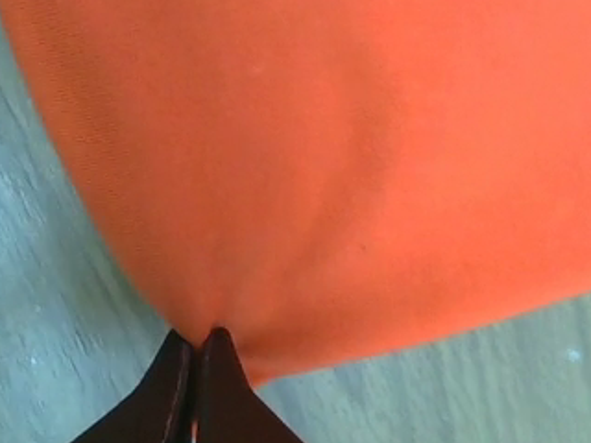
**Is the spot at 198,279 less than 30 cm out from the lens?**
Yes.

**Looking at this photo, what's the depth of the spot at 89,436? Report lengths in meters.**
About 0.090 m.

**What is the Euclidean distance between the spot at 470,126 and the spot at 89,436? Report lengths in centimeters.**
About 9.8 cm.

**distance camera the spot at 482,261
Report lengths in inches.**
About 6.4 in.

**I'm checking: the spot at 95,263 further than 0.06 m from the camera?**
Yes.

